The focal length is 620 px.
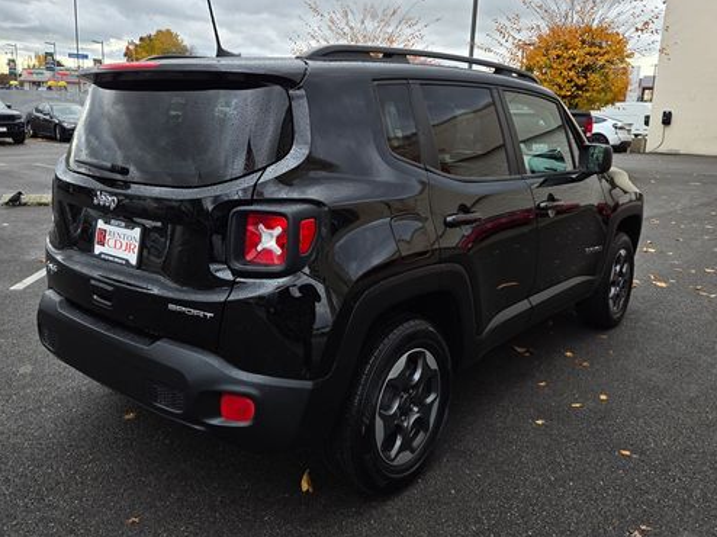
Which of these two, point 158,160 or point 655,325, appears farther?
point 655,325

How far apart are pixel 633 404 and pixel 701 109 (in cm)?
2470

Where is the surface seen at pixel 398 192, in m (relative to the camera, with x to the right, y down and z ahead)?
(0.16, -0.31, 2.51)

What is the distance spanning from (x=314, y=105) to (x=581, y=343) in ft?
10.1

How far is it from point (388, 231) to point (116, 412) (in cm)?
188

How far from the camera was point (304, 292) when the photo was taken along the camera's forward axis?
218 centimetres

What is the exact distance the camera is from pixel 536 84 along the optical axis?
3846 mm

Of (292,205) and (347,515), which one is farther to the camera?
(347,515)

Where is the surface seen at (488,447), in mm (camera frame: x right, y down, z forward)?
(636, 879, 3118)

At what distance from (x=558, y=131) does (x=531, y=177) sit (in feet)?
2.21

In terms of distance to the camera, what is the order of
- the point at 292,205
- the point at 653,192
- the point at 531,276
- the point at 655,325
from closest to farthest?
1. the point at 292,205
2. the point at 531,276
3. the point at 655,325
4. the point at 653,192

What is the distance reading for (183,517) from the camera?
2521 millimetres

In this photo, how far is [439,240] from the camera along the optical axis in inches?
106

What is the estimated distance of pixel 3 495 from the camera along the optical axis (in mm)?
2593

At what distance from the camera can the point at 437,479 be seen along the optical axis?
2.86 m

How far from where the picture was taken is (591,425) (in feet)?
11.1

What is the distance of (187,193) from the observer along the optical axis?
2.24m

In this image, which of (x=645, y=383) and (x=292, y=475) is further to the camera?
(x=645, y=383)

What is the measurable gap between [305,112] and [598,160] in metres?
2.46

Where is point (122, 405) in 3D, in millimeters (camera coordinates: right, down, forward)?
(-1290, 748, 3369)

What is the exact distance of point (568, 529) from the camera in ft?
8.39

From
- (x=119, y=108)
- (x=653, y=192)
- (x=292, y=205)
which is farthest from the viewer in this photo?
(x=653, y=192)

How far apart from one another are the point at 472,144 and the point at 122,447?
88.4 inches
